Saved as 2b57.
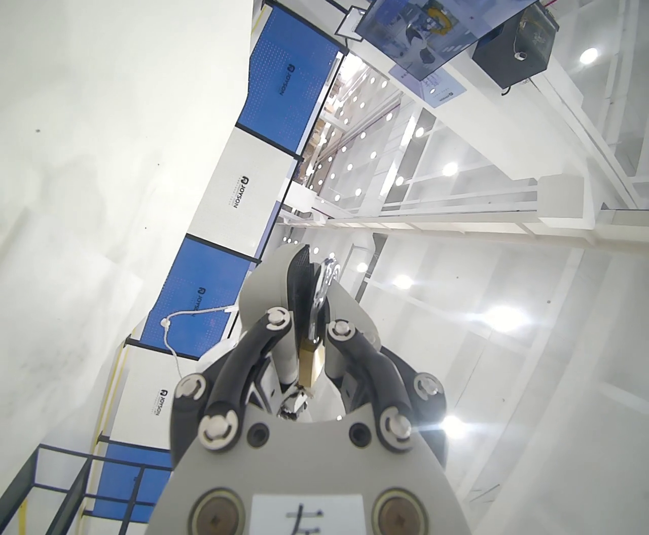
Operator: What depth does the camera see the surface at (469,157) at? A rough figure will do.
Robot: 740 centimetres
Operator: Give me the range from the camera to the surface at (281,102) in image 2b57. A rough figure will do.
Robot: 284 centimetres
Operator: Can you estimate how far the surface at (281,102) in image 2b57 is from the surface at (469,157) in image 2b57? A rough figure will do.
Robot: 712 centimetres
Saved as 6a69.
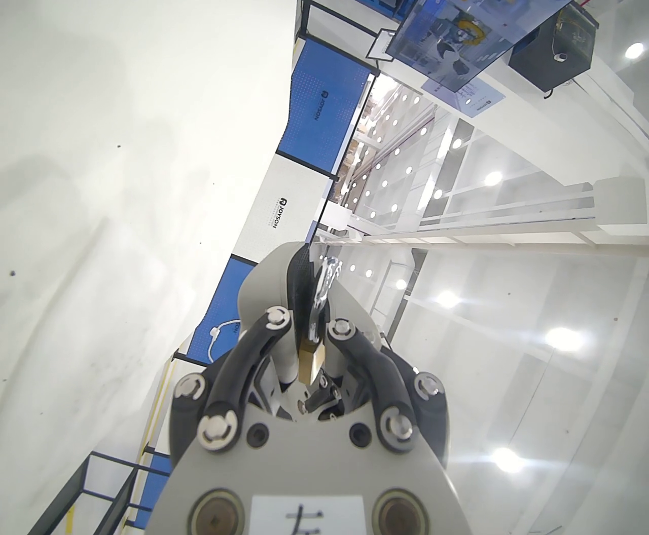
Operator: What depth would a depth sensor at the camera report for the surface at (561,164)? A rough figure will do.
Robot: 317 centimetres
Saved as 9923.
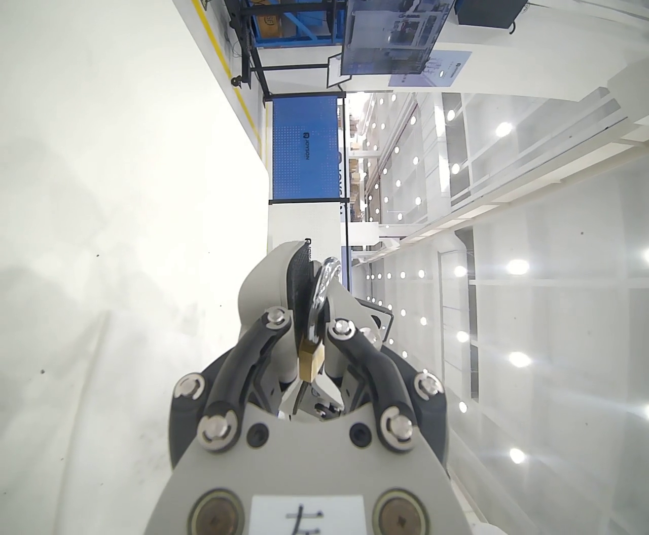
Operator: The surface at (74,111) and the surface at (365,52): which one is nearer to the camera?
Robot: the surface at (74,111)
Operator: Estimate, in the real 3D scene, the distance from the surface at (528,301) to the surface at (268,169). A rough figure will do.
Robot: 718 centimetres
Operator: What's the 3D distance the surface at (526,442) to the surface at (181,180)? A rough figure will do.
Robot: 881 centimetres
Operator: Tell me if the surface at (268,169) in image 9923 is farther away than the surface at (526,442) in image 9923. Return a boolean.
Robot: false
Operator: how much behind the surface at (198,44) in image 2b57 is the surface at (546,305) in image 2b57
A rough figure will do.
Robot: 499 centimetres
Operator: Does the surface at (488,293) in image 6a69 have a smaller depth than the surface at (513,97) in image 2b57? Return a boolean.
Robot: false
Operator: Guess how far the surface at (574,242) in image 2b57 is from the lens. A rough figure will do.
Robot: 490 centimetres
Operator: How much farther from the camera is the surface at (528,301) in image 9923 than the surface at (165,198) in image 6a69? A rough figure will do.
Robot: 590 centimetres
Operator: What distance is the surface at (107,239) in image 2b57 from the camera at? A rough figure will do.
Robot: 23 centimetres
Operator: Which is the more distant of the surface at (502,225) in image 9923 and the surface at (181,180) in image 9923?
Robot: the surface at (502,225) in image 9923
